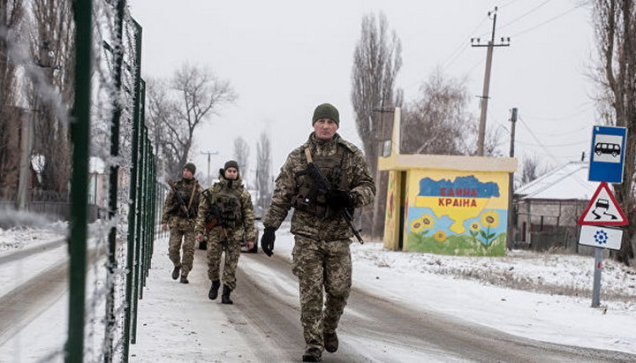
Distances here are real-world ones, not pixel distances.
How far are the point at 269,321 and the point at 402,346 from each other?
187cm

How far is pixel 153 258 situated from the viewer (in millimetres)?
19062

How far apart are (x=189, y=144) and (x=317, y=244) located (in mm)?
52993

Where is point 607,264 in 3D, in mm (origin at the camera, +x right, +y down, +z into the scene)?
(8696, 2496, 24828)

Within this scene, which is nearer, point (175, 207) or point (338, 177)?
point (338, 177)

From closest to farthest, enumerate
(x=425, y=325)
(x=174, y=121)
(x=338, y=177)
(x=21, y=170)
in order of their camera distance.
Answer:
(x=21, y=170) < (x=338, y=177) < (x=425, y=325) < (x=174, y=121)

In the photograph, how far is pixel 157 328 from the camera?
762cm

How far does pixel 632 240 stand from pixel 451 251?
5570 millimetres

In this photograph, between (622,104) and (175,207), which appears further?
(622,104)

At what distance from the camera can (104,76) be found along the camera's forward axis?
303cm

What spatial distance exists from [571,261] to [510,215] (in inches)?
177

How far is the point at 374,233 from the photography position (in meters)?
42.5

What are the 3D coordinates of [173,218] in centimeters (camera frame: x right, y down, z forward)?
(-230, 59, 1316)

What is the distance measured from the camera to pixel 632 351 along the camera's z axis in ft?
26.4

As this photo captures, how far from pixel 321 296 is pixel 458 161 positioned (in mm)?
19876

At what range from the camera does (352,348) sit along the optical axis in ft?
23.6

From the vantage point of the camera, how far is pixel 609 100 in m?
25.2

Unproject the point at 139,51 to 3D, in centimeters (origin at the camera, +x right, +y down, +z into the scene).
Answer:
(-125, -91, 577)

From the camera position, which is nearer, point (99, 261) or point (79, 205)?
point (79, 205)

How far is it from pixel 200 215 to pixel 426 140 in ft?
167

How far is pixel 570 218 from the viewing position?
55406 millimetres

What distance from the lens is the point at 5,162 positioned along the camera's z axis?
2031 millimetres

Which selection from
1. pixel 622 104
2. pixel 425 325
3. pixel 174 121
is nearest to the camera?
pixel 425 325
